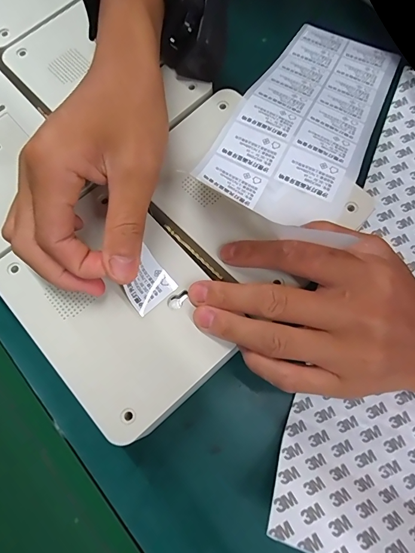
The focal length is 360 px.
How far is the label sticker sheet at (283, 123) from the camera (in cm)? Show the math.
Edge pixels: (397, 55), (277, 235)
Physical size ≈ 16.6 cm
Size in pixels = sqrt((397 - 277)^2 + (235 - 55)^2) = 216 px
Distance = focal length * physical size / size in pixels = 360 * 16.6 / 216 = 27.7 cm
